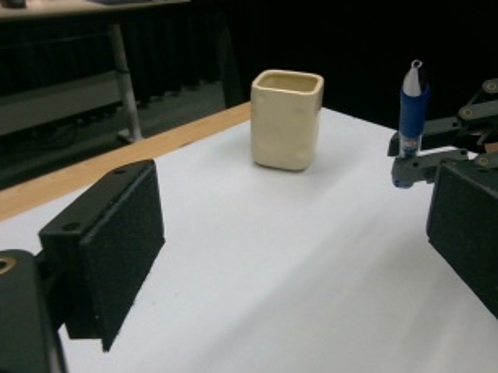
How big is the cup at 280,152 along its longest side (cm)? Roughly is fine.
13
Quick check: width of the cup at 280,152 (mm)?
80
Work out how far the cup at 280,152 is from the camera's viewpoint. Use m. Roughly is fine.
0.44
